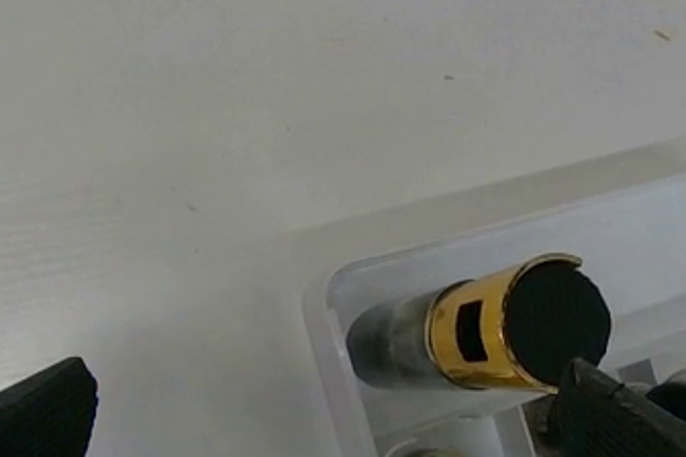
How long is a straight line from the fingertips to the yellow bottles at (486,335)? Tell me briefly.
The distance separating the yellow bottles at (486,335) from the fingertips is 0.112 m.
